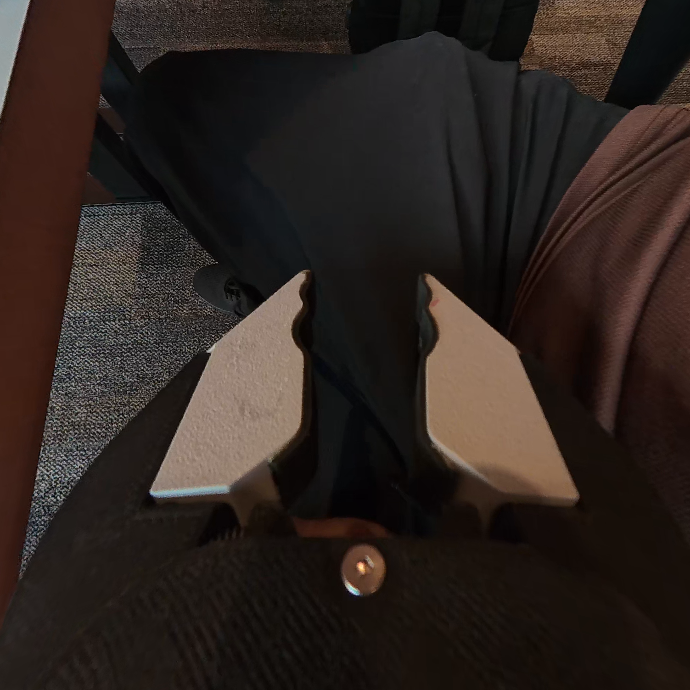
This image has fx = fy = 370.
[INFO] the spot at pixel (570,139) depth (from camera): 18.0 cm
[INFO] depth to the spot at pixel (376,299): 17.7 cm
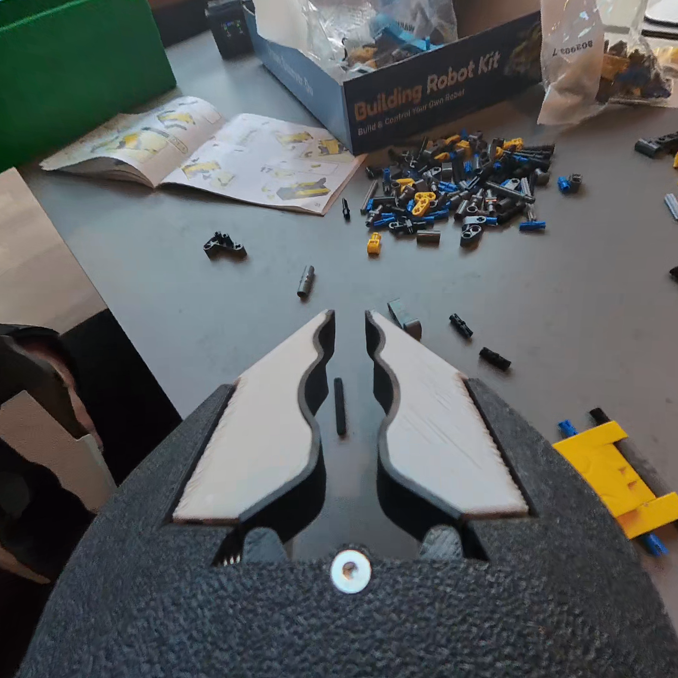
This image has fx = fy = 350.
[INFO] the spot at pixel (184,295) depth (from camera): 25.3 cm
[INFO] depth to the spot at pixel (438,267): 22.7 cm
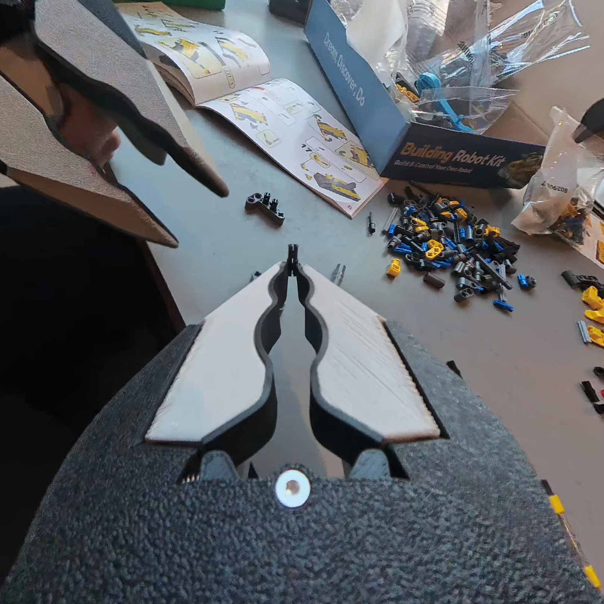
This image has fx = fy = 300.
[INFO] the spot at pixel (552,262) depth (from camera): 33.5 cm
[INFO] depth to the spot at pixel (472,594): 4.2 cm
